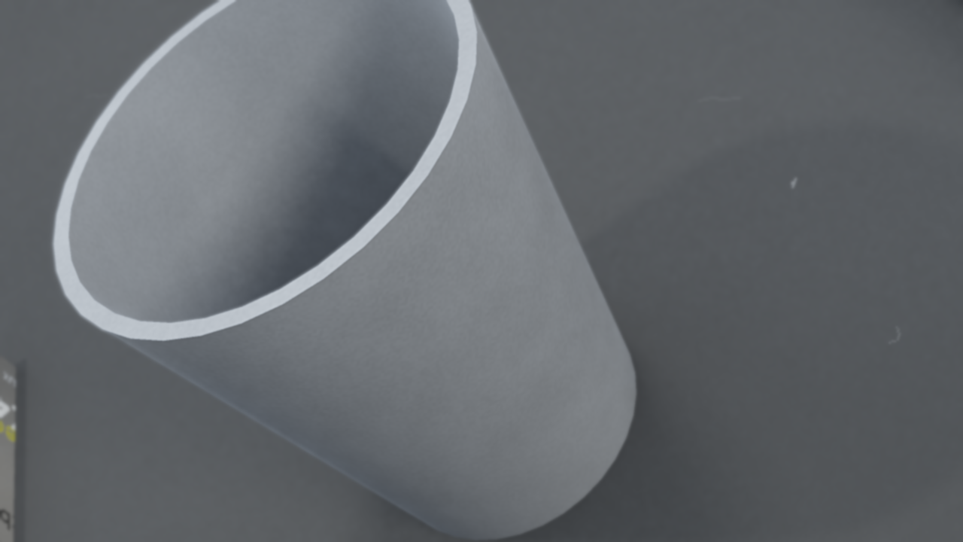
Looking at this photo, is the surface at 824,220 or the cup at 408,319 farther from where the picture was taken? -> I'd go with the surface at 824,220.
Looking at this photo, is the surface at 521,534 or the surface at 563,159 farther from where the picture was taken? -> I'd go with the surface at 563,159.
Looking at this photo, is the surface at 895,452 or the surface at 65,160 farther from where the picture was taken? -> I'd go with the surface at 65,160.
